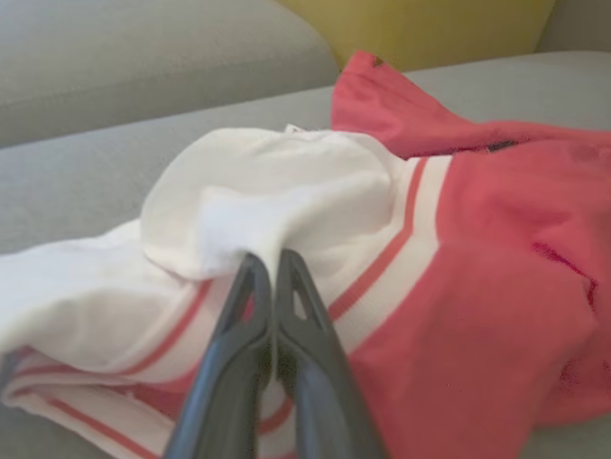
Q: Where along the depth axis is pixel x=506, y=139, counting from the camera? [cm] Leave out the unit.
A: 23.7
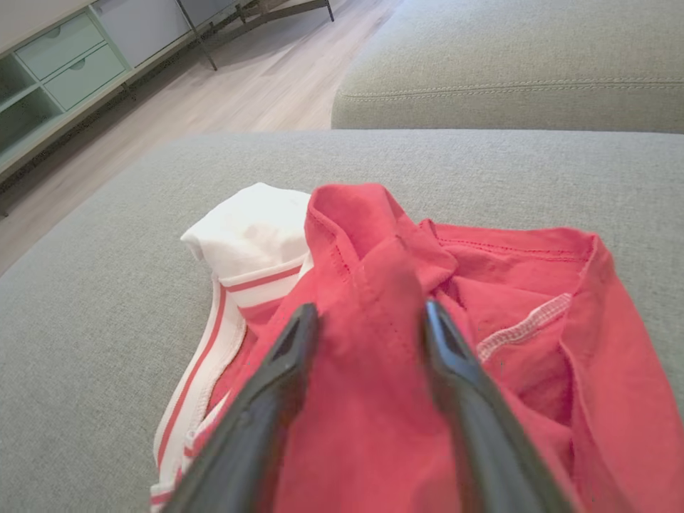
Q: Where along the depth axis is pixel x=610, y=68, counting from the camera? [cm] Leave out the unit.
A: 35.8
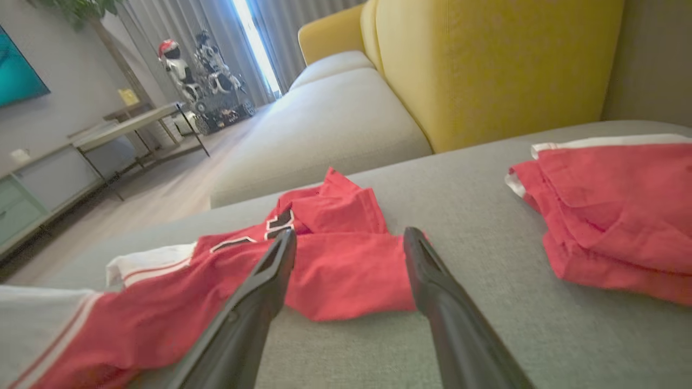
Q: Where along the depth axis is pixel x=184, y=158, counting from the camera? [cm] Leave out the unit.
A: 243.8
